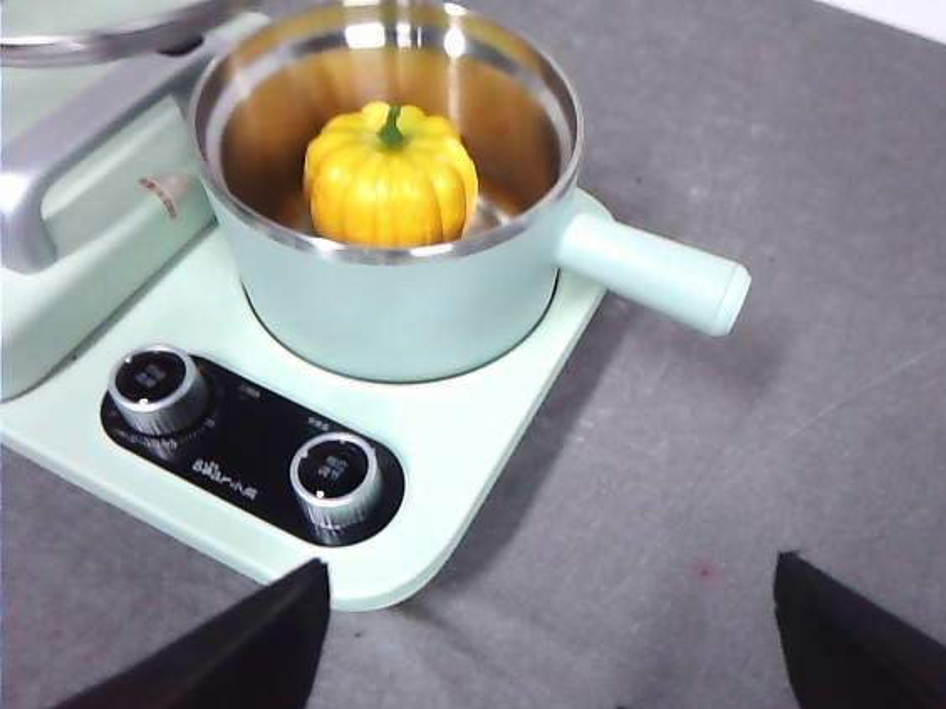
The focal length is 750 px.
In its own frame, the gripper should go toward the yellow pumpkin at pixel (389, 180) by seven centimetres left and four centimetres up.
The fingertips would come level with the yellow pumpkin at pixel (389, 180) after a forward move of twenty-five centimetres.
